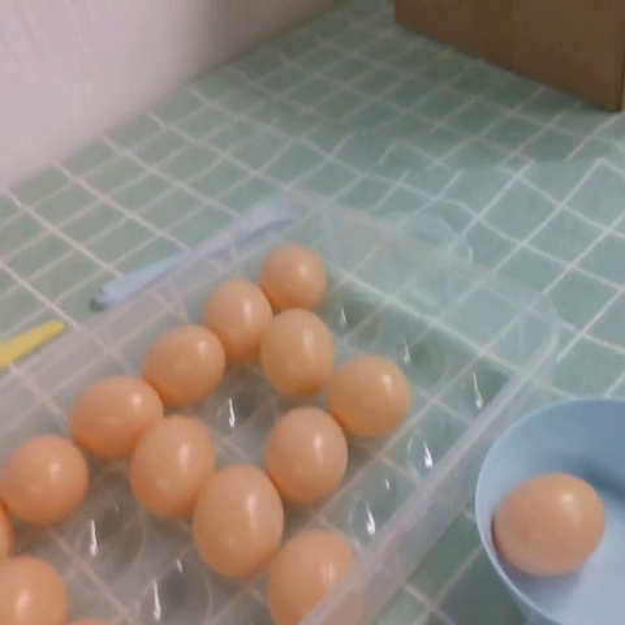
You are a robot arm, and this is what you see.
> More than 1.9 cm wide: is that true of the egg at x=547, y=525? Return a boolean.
true
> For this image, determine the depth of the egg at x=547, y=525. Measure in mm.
about 354 mm
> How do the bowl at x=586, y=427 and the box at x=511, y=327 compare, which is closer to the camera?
the bowl
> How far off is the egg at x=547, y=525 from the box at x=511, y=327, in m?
about 0.154 m
